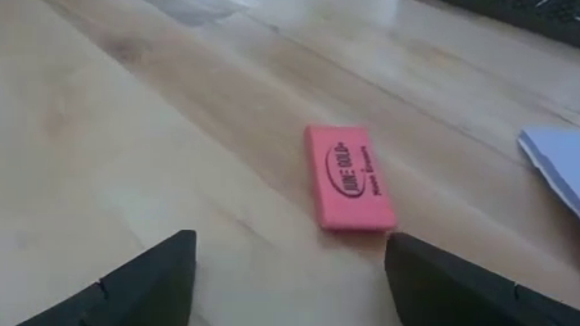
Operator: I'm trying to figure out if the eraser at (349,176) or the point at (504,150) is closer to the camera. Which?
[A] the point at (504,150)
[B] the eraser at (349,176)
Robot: B
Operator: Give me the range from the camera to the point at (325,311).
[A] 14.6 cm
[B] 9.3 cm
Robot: B
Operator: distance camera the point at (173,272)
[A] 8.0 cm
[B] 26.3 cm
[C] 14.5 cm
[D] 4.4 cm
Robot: A
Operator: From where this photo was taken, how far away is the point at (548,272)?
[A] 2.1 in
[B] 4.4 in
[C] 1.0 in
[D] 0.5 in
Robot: B
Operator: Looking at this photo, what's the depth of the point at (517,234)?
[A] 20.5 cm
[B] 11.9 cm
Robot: B
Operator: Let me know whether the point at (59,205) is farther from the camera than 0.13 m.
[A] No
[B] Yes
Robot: A
